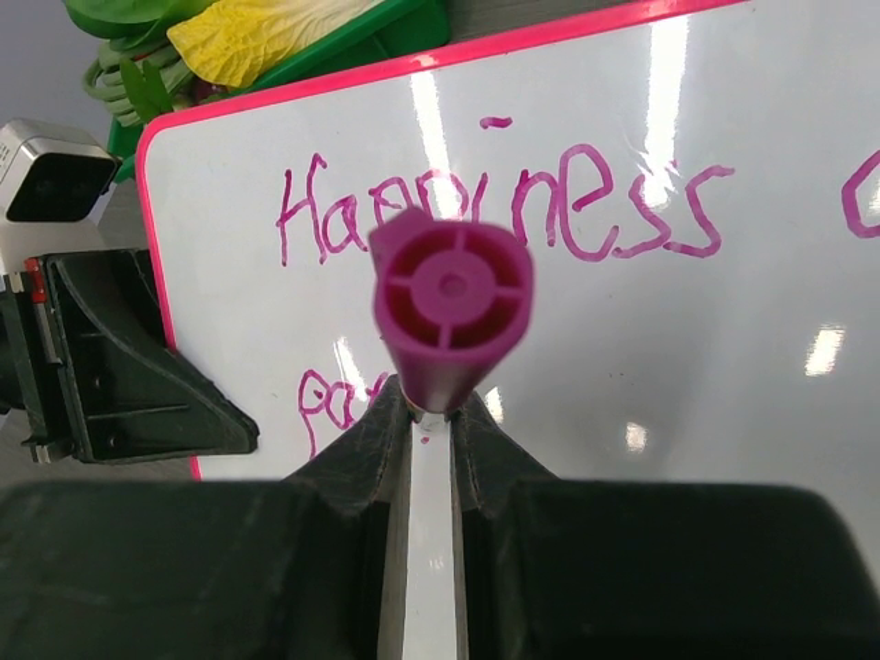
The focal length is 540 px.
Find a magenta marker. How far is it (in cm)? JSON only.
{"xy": [454, 281], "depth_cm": 5.1}
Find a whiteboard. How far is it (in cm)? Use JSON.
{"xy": [704, 143], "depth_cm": 13.8}
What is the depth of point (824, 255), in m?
0.130
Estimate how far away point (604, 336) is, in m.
0.163
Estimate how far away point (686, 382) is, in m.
0.154
